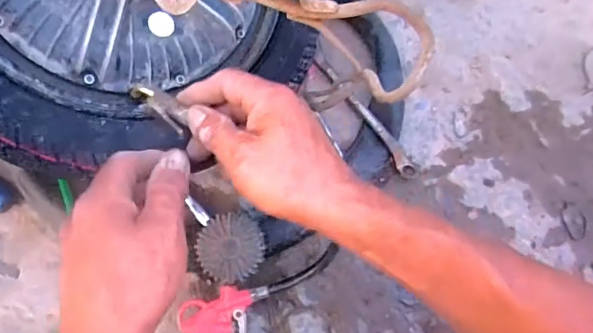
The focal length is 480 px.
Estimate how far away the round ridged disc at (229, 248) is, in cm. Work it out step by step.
Edge pixels: (229, 212), (229, 284)
Physical size ≈ 7.4 cm
Size in pixels = 284 − 212 = 72 px
Depth = focal length × physical size ÷ size in pixels = 480 × 7.4 ÷ 72 = 49.3 cm
